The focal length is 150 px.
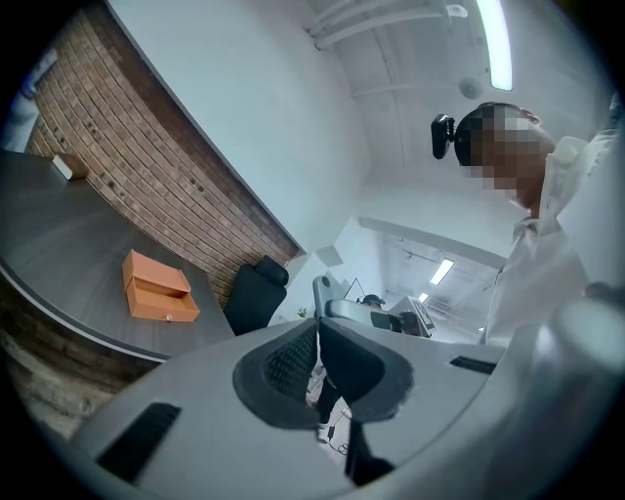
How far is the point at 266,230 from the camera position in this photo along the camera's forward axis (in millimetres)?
1237

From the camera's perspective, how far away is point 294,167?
42.88 inches

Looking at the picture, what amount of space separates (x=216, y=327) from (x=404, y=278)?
15.833 feet

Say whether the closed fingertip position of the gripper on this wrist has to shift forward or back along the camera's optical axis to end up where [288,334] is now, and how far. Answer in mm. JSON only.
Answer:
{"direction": "back", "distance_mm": 27}

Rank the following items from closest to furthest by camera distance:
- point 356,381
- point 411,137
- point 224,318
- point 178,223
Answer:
point 356,381
point 224,318
point 178,223
point 411,137

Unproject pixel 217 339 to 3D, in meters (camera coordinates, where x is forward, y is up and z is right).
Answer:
(0.446, -0.348, -0.363)

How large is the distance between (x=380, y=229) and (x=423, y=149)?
123.0 cm

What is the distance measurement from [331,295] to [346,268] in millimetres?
2106

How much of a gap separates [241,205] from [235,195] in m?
0.085

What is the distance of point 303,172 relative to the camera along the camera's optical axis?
1.165 meters

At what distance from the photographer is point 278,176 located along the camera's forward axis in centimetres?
101.8

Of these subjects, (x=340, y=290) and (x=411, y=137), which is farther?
(x=340, y=290)

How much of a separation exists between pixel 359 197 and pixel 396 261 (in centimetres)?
260.1

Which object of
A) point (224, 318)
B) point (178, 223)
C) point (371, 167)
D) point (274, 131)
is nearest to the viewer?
point (224, 318)

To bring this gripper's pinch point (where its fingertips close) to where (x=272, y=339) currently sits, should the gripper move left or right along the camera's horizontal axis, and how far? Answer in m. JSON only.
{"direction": "left", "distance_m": 0.031}

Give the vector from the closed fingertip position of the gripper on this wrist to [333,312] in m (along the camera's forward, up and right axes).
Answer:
(0.038, -0.016, 0.013)

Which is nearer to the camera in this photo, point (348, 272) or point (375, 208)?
point (375, 208)

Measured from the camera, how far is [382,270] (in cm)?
424.4

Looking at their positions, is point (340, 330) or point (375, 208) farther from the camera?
point (375, 208)

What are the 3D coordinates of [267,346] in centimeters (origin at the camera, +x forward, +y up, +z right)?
(6.9, -5.3, -2.5)

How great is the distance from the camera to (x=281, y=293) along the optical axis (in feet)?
4.278

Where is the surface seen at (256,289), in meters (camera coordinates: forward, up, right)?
(1.113, -0.338, -0.457)

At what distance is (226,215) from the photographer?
0.950 metres

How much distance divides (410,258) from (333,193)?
2.628 meters

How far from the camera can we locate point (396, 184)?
164.7cm

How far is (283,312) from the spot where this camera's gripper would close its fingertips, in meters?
1.468

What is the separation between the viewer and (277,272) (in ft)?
4.145
